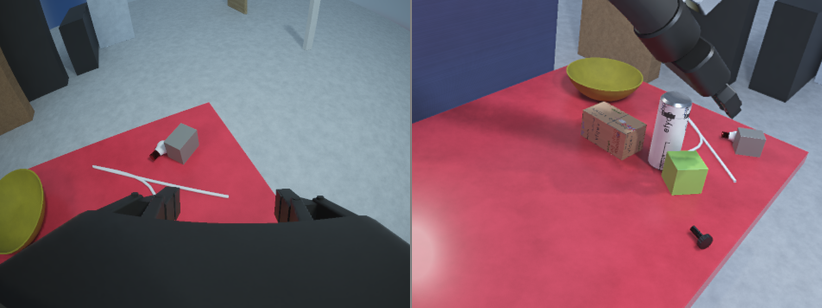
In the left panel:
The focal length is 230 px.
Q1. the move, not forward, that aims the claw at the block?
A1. 74 millimeters left and 17 millimeters up in the end effector's frame.

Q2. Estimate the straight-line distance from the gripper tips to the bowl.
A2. 436 millimeters in a straight line.

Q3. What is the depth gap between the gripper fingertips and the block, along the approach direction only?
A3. I'd say 205 millimeters.

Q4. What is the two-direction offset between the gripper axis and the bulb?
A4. Approximately 119 millimeters left and 1 millimeter up.

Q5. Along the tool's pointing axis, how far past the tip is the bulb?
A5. 222 millimeters forward.

